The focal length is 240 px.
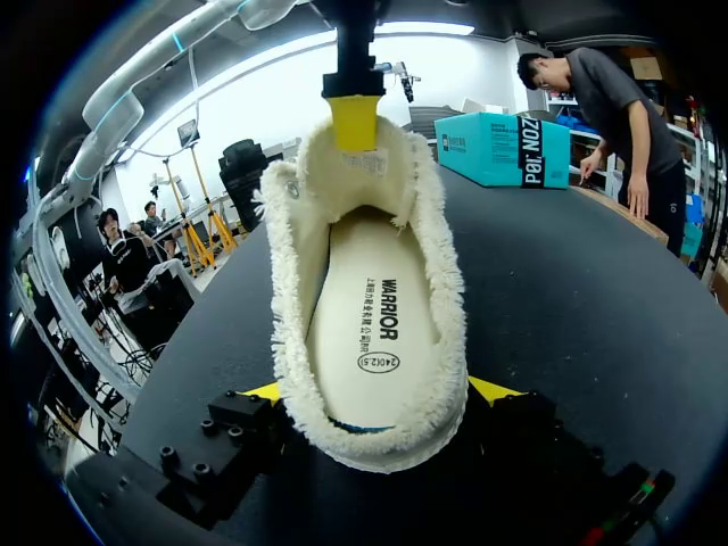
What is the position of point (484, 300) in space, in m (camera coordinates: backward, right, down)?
(-0.155, 0.072, 0.007)

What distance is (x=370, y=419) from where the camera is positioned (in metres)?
0.068

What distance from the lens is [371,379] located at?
0.267ft

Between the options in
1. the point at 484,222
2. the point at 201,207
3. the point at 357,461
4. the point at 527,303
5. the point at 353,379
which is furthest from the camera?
the point at 201,207

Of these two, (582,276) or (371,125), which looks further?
(582,276)

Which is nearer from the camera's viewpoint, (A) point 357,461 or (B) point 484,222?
(A) point 357,461

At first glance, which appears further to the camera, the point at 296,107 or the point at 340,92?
the point at 296,107

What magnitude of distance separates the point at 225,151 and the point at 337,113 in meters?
2.012

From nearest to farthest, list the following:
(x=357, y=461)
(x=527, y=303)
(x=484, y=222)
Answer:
(x=357, y=461) → (x=527, y=303) → (x=484, y=222)

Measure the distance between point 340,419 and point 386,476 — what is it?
0.041 metres

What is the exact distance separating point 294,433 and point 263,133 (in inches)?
143.12

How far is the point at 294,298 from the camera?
0.088m

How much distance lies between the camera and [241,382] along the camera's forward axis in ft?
0.421

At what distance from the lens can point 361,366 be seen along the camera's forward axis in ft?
0.281

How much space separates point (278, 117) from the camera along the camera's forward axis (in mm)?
2421

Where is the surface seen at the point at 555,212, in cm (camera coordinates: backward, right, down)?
(-27.0, 26.1, -11.6)

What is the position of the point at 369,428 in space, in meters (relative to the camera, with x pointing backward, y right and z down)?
(-0.066, -0.003, 0.043)

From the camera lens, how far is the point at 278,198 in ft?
0.337

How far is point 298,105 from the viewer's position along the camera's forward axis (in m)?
2.386

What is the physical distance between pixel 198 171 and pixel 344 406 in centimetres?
337.8

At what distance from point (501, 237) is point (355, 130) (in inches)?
7.32

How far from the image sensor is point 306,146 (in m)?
0.108

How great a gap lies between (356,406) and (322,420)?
0.53 inches
